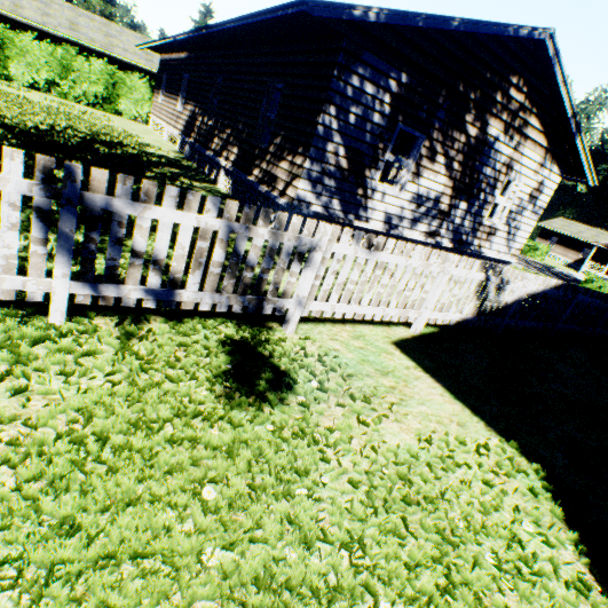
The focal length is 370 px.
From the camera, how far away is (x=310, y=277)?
4.37m

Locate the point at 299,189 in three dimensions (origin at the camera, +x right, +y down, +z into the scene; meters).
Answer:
(-0.10, -2.59, 8.16)

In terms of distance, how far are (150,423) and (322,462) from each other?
1.33m

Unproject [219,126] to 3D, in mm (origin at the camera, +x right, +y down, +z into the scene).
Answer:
(-2951, -6203, 12565)

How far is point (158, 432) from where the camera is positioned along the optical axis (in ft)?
8.72

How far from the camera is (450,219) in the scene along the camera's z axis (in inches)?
437

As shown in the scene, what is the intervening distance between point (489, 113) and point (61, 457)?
11644mm

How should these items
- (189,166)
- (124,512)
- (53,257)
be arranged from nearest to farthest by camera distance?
(124,512) → (53,257) → (189,166)

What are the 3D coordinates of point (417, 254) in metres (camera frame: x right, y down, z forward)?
(1.62, -0.71, 5.21)

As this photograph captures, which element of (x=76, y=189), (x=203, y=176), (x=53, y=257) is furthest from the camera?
(x=203, y=176)

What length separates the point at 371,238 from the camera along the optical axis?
4643 millimetres

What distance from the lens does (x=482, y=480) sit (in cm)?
327

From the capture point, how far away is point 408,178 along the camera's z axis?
948 cm

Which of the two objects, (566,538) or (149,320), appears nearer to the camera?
(566,538)

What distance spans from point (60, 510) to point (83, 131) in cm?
1521

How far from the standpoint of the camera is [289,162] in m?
8.51

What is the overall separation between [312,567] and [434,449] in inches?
72.3

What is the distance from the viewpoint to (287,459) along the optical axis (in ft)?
9.06

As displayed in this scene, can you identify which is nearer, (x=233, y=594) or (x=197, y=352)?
(x=233, y=594)

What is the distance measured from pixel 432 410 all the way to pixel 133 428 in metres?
3.03

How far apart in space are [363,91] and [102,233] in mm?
5988

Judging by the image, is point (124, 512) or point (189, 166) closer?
point (124, 512)

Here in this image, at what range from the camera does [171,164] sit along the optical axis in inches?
527
